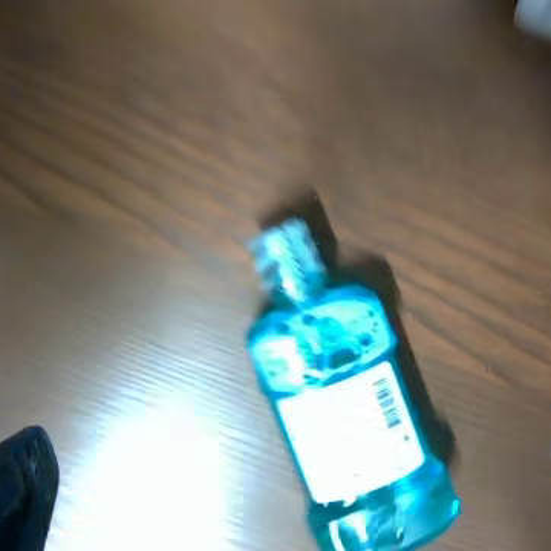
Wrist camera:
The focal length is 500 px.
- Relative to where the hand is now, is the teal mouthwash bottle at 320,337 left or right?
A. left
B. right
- B
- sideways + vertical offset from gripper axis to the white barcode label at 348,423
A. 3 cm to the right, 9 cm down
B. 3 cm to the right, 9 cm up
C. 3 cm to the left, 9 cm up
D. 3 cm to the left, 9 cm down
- A
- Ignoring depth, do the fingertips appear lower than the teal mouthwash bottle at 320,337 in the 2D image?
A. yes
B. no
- A
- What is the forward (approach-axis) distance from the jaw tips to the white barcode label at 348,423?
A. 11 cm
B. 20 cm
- A
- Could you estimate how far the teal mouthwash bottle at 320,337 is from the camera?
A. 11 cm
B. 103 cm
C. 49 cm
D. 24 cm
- D
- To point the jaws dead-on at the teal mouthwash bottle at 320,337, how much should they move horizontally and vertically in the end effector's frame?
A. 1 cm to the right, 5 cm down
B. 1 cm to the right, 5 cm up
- A
